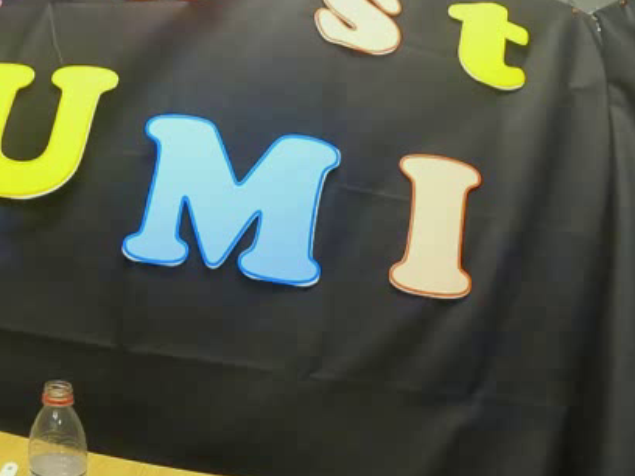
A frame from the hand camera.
**Question:** Would you say the point at (94, 402) is behind the point at (293, 77), depth-wise, from the camera's view?
**Answer:** nope

**Question:** Would you say the point at (223, 378) is behind the point at (444, 58), depth-wise, from the camera's view?
**Answer:** nope

**Question:** Find the distance between the point at (94, 402) and the point at (223, 378).
**Answer:** 24.1 centimetres

**Question:** i need the depth for the point at (137, 417)
**Answer:** 78.3 centimetres

**Question:** From the camera, how far is the point at (280, 408)?
**Answer:** 83.2 centimetres

**Question:** What's the spatial distance between the point at (280, 408) and the point at (137, 417)?
**Answer:** 26.0 centimetres

**Question:** Tell me the distance from the camera to the point at (450, 343).
**Answer:** 89.7 centimetres

**Question:** How far is the point at (293, 77) to the point at (444, 58)?
**Answer:** 33.6 centimetres

